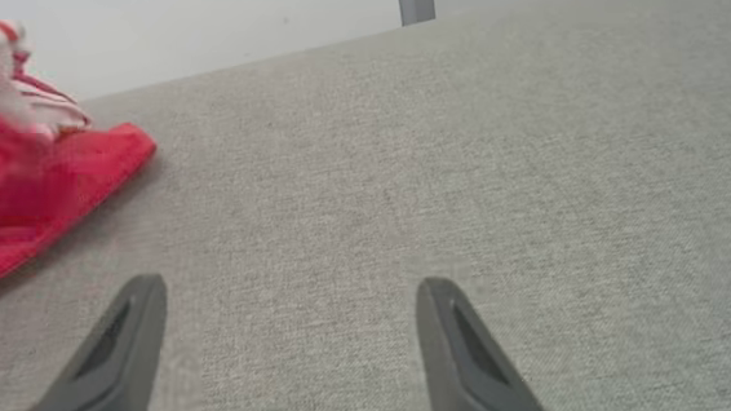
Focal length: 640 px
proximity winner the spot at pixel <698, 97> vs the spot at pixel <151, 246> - The spot at pixel <151, 246>.
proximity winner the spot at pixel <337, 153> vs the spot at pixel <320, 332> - The spot at pixel <320, 332>.
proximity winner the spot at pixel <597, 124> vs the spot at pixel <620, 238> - The spot at pixel <620, 238>.
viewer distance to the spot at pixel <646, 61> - 31.3 centimeters.
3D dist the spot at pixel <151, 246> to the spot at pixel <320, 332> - 8.5 centimeters.
